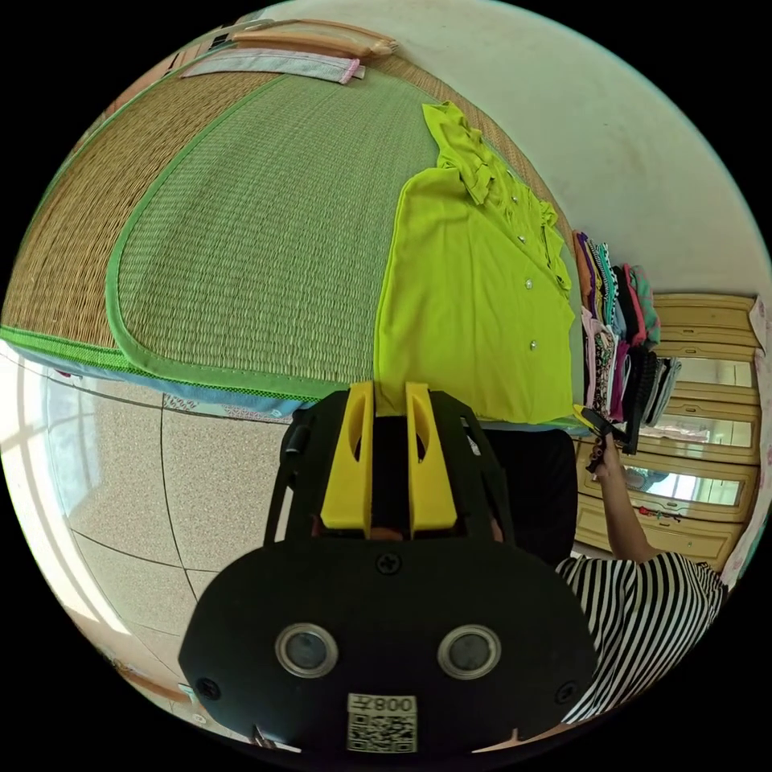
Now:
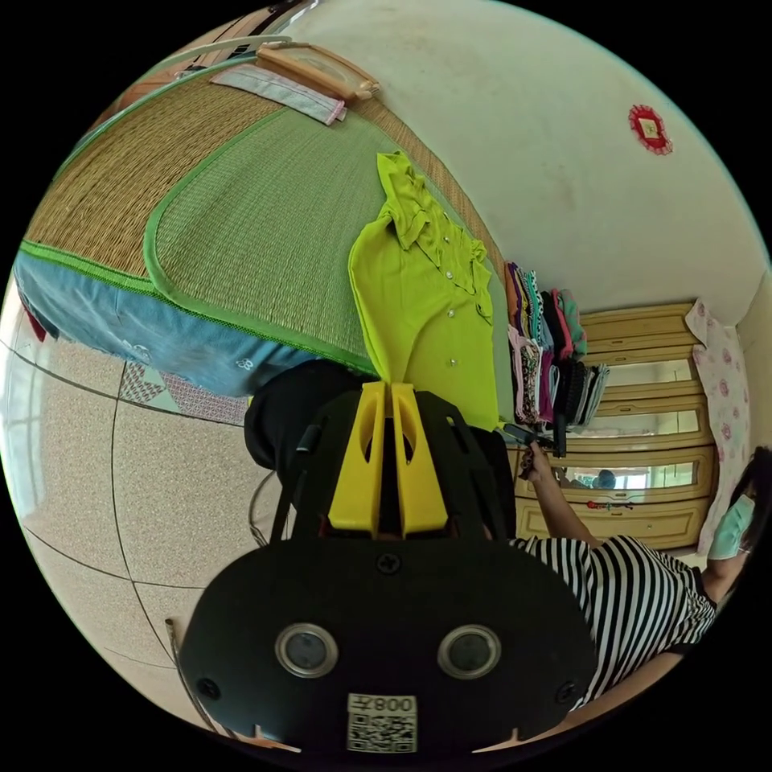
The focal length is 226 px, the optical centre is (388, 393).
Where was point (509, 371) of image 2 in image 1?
[582, 362]
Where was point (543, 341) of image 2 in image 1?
[616, 325]
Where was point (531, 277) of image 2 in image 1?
[603, 250]
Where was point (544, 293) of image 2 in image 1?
[616, 269]
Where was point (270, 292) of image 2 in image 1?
[285, 328]
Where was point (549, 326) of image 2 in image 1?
[622, 307]
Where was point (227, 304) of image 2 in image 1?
[226, 361]
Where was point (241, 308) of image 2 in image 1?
[245, 363]
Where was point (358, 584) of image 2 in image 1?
on the gripper
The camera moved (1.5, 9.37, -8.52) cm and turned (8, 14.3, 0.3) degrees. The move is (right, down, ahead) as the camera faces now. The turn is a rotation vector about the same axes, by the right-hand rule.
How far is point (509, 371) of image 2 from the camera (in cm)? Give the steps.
Same point in image 1: (582, 362)
Lens distortion: too large to triangulate
Depth by eye ≈ 103.5 cm
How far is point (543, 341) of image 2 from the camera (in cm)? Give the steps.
Same point in image 1: (616, 325)
Lens distortion: too large to triangulate
Depth by eye ≈ 130.0 cm
